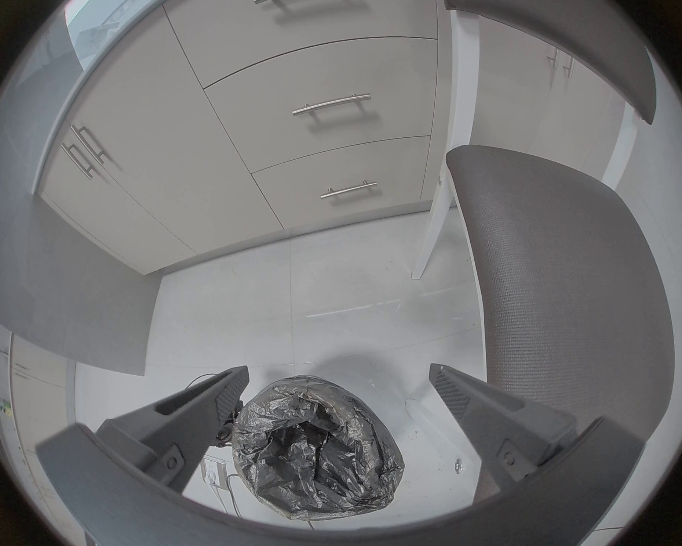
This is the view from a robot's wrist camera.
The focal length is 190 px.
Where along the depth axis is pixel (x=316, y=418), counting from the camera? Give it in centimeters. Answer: about 24.6 cm
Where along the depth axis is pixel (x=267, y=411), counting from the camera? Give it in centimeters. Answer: about 23.6 cm
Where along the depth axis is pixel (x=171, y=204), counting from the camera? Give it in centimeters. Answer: about 41.4 cm
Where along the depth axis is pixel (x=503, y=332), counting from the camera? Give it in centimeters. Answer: about 9.4 cm
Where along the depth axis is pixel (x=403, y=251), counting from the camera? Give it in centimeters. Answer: about 62.3 cm
